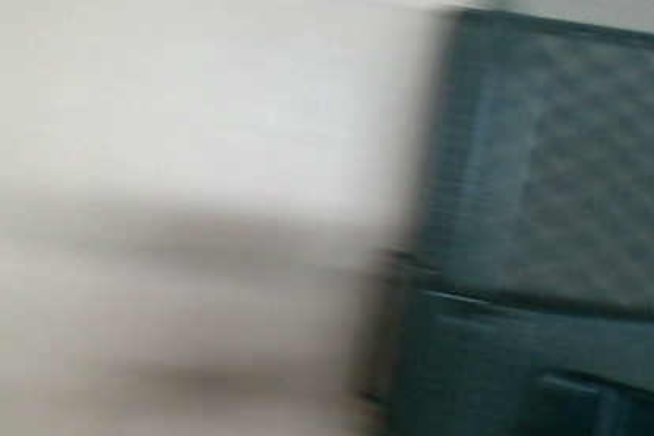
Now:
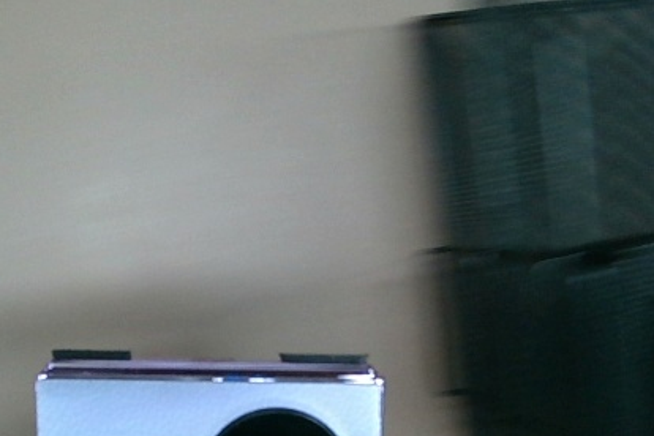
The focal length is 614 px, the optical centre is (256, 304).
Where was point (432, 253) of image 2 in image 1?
[392, 255]
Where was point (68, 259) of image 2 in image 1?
[37, 156]
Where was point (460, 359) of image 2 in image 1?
[389, 368]
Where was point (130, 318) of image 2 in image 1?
[79, 228]
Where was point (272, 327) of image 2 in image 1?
[211, 278]
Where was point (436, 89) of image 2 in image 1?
[451, 89]
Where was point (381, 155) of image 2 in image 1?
[371, 142]
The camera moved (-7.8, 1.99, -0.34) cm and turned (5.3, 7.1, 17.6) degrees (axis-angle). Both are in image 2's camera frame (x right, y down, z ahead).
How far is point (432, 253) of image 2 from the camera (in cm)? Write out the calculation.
In image 1: (392, 255)
Lens distortion: small
Without the rotation = (392, 255) rotated by (-5.3, -7.1, -17.6) degrees = (303, 285)
Disparity in x = 303 - 432 = -129 px
Pixels from centre = 303 - 256 = 47 px
Depth = (focal length * move right - pixels from centre * move ahead) / disparity = (614 * (-7.8) - 47 * (-0.34)) / (-129) = (-4789.2 - (-15.98)) / (-129) = -4773.22 / (-129) = 37.0 cm
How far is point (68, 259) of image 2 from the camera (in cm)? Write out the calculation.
In image 1: (37, 156)
Lens distortion: small
Without the rotation = (37, 156) rotated by (-5.3, -7.1, -17.6) degrees = (-77, 295)
Disparity in x = -77 - 68 = -145 px
Pixels from centre = -77 - 256 = -333 px
Depth = (focal length * move right - pixels from centre * move ahead) / disparity = (614 * (-7.8) - (-333) * (-0.34)) / (-145) = (-4789.2 - 113.22) / (-145) = -4902.42 / (-145) = 33.8 cm
